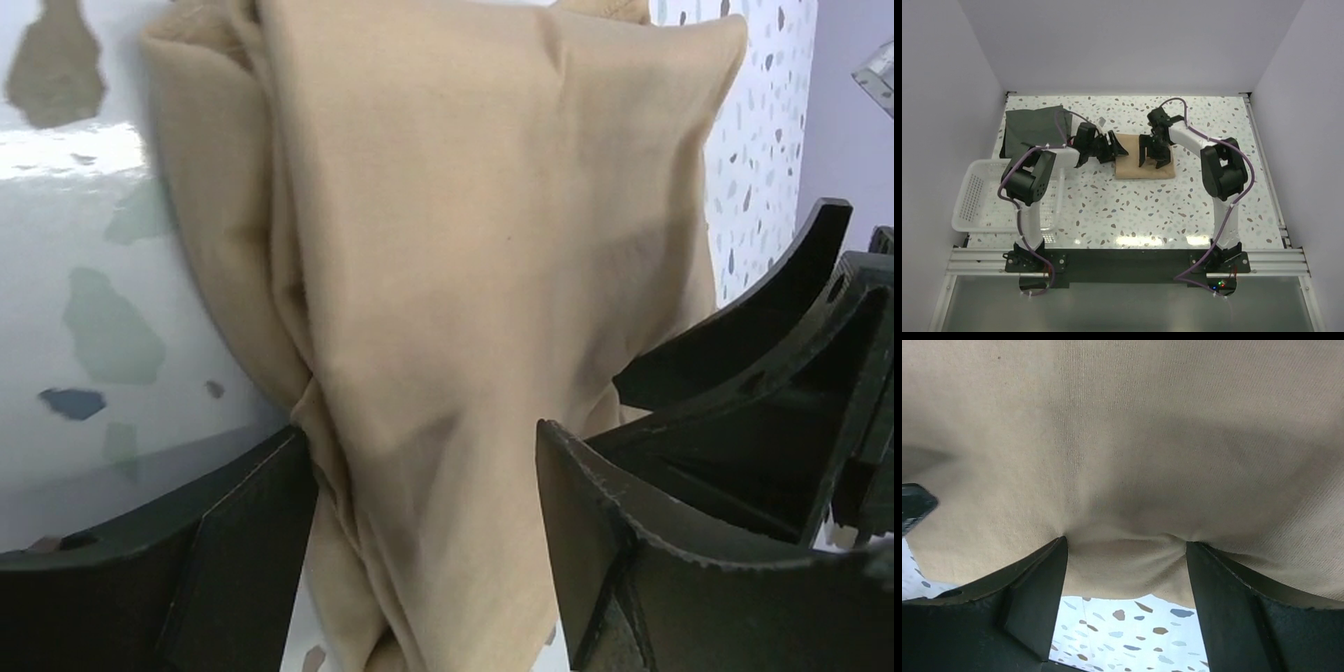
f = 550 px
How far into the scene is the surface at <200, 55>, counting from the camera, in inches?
about 4.0 inches

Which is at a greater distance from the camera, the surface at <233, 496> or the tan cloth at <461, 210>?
the tan cloth at <461, 210>

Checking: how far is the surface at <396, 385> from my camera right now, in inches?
about 5.4 inches

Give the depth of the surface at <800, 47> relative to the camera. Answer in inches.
about 18.7 inches

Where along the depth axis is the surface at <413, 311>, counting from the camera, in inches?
about 5.5 inches

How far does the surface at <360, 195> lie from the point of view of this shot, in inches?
about 4.6 inches

